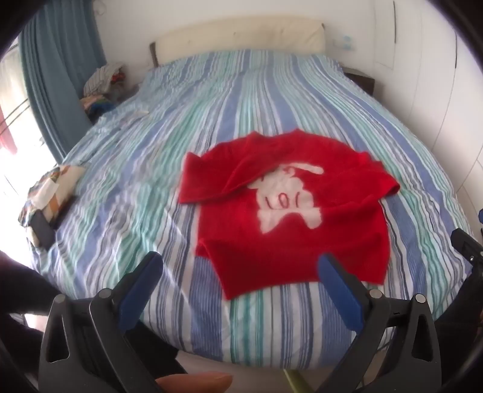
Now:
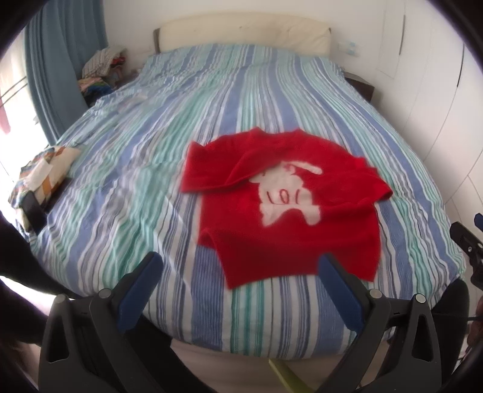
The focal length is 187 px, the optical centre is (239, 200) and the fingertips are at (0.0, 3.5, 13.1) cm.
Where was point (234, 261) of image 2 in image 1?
[230, 271]
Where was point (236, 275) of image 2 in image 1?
[233, 285]
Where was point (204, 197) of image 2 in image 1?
[202, 208]
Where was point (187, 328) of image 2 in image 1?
[187, 338]
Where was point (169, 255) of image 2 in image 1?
[168, 267]
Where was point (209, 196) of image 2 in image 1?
[207, 206]
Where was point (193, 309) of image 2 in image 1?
[192, 320]
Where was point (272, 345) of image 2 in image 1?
[274, 355]
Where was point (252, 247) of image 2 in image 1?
[249, 256]
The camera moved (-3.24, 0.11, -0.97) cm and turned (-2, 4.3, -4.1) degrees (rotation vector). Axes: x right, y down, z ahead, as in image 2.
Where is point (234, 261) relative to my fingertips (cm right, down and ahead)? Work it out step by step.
Same point in image 1: (230, 271)
Lens distortion: small
Without the rotation = (230, 271) rotated by (2, -4.3, 4.1) degrees = (211, 263)
Disparity in x = 211 - 234 = -23 px
Pixels from centre = 211 - 239 = -28 px
Depth = (focal length × move right - pixels from centre × move ahead) / disparity = (187 × (-3.24) - (-28) × (-0.97)) / (-23) = (-605.88 - 27.16) / (-23) = -633.04 / (-23) = 27.5 cm
Right of the camera ≈ -0.7 cm
Down from the camera ≈ 9.3 cm
Offset = (right, down, depth) - fingertips = (-0.7, 9.3, 27.5) - (0.0, 3.5, 13.1) = (-0.7, 5.8, 14.4) cm
Between the fingers? no
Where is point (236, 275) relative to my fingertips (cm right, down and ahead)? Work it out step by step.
Same point in image 1: (233, 285)
Lens distortion: small
Without the rotation = (233, 285) rotated by (2, -4.3, 4.1) degrees = (213, 277)
Disparity in x = 213 - 236 = -23 px
Pixels from centre = 213 - 239 = -26 px
Depth = (focal length × move right - pixels from centre × move ahead) / disparity = (187 × (-3.24) - (-26) × (-0.97)) / (-23) = (-605.88 - 25.22) / (-23) = -631.1 / (-23) = 27.4 cm
Right of the camera ≈ -0.4 cm
Down from the camera ≈ 11.7 cm
Offset = (right, down, depth) - fingertips = (-0.4, 11.7, 27.4) - (0.0, 3.5, 13.1) = (-0.4, 8.2, 14.3) cm
Between the fingers? no
